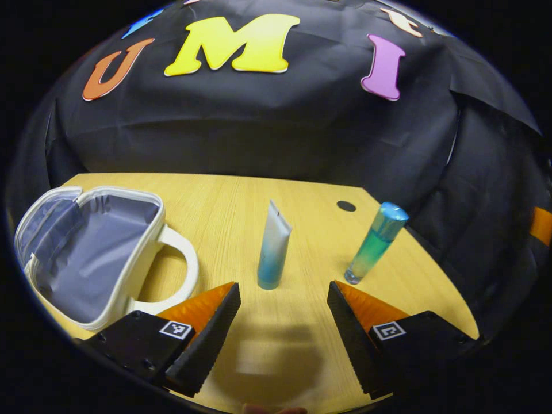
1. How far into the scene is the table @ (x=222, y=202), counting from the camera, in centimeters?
39.4 cm
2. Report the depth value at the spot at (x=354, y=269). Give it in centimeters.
22.9 cm
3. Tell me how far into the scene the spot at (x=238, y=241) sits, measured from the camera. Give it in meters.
0.298 m
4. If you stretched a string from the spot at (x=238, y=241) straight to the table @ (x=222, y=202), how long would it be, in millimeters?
136 mm
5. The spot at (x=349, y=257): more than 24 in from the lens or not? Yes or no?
no
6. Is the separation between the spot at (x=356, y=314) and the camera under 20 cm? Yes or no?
yes
